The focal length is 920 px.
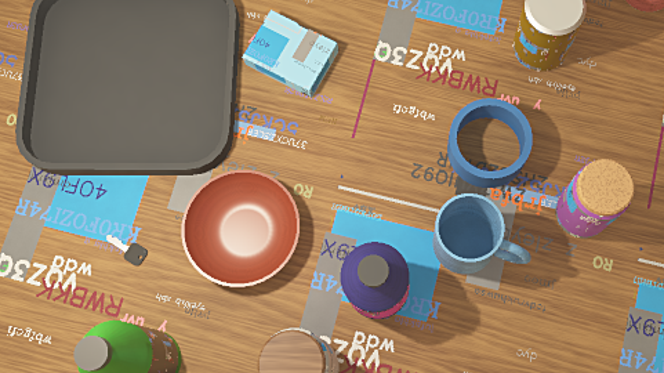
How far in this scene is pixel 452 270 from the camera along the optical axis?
1012 mm

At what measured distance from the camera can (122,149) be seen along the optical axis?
108.2cm

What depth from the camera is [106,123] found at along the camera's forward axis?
1091 mm

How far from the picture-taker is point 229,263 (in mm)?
1040

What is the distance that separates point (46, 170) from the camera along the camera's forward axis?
42.16 inches

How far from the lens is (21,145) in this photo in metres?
1.067

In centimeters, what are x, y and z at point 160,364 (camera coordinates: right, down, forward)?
(-16.9, 17.6, 94.5)

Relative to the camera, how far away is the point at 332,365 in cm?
91.6

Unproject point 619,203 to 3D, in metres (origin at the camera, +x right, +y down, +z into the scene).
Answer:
(0.282, 0.018, 0.886)

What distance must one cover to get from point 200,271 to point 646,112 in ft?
1.767

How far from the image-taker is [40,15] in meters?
1.113

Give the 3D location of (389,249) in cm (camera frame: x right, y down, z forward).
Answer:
(5.9, 6.3, 92.7)

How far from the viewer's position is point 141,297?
1.046m
